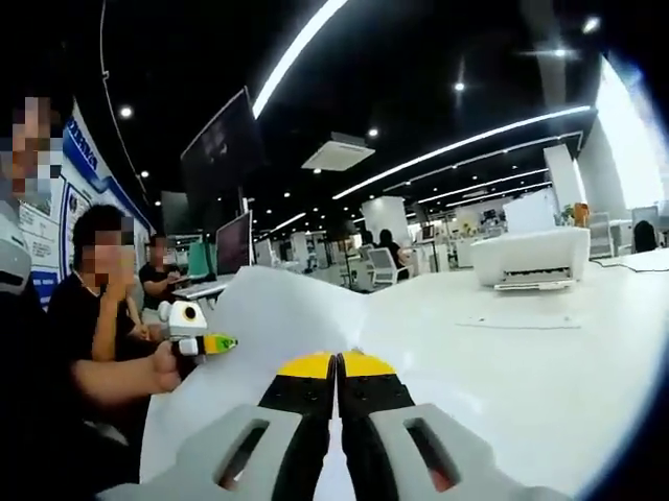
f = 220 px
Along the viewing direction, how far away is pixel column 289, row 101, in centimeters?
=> Approximately 226.3 centimeters.
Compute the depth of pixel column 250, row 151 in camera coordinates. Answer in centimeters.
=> About 66.6 centimeters.
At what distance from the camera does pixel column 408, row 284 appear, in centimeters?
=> Estimated at 93.7 centimeters.
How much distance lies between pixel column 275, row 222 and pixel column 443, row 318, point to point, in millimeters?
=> ~5203 millimeters
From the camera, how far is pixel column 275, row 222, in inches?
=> Roughly 207.5 inches from the viewpoint.
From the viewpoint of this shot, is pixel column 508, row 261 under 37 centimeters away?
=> No
